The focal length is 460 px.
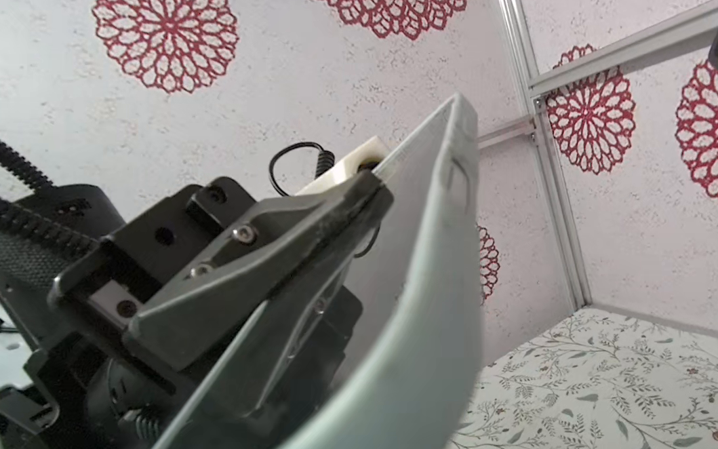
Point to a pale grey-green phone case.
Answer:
(411, 352)

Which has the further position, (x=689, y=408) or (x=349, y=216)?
(x=689, y=408)

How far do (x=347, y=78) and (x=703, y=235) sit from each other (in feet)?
1.976

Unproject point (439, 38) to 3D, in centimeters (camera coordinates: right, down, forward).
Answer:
(14.9, -30.5, 81.2)

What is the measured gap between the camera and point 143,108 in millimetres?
707

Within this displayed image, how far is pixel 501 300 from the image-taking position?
0.859m

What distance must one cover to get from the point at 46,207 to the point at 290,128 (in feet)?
1.782

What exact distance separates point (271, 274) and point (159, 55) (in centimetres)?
66.0

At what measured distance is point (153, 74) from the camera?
0.710 metres

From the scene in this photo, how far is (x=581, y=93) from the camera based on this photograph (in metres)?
0.744

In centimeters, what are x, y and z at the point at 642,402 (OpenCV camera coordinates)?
(36.6, 21.5, 51.4)

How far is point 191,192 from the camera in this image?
0.189 m

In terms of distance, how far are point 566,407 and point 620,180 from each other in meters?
0.378

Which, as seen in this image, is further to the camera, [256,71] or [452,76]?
[452,76]

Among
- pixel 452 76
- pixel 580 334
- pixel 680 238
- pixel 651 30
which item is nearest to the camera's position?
pixel 651 30

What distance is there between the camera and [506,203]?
0.857 meters

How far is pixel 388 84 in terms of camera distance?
0.792 meters

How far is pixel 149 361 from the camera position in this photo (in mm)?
160
